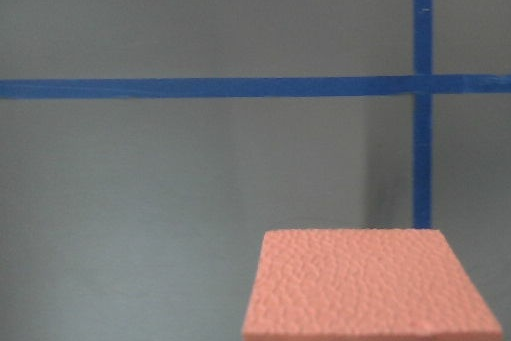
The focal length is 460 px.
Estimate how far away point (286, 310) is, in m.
0.116
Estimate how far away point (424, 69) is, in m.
0.241
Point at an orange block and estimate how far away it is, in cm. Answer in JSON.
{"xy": [370, 321], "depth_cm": 11.3}
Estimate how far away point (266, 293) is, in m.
0.122
